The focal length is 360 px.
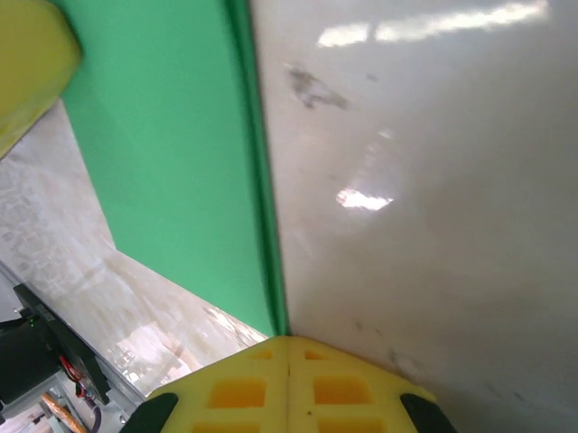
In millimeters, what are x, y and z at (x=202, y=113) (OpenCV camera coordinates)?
(-18, -23, 75)

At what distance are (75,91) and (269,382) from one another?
10.2 cm

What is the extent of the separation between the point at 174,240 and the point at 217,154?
43 millimetres

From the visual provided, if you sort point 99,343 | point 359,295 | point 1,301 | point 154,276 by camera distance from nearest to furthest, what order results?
point 359,295, point 154,276, point 99,343, point 1,301

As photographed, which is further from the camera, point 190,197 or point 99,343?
point 99,343

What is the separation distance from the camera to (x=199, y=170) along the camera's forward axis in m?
0.084

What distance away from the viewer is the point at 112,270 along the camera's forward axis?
6.45 inches

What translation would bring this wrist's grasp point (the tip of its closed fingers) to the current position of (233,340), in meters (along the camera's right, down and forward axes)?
(-0.018, 0.003, 0.019)

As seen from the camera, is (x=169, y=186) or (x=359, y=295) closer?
(x=359, y=295)

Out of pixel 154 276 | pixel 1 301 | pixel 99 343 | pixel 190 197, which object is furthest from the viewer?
pixel 1 301

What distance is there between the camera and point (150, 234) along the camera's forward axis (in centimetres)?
11.9

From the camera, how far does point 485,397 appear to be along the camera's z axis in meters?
0.058

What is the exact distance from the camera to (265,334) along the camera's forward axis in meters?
0.097

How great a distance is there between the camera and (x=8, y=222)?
290mm

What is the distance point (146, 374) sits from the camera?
20.9 centimetres

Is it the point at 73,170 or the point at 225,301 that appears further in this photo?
the point at 73,170

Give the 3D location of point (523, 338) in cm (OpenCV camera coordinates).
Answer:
(3.3, 1.7, 5.0)

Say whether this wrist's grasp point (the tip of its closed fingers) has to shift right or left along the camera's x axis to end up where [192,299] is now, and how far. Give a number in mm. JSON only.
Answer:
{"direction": "left", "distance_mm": 33}

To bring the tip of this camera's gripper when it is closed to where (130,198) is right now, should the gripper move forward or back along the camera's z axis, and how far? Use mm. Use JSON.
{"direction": "forward", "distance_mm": 24}

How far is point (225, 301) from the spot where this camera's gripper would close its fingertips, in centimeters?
2.5

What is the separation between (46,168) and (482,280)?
183mm

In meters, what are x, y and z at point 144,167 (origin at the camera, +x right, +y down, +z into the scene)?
(-0.042, -0.015, 0.101)

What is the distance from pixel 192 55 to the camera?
0.225ft

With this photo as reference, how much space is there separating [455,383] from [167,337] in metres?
0.127

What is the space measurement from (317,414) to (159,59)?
0.249 ft

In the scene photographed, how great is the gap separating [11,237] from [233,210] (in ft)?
1.091

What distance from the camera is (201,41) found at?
0.065 m
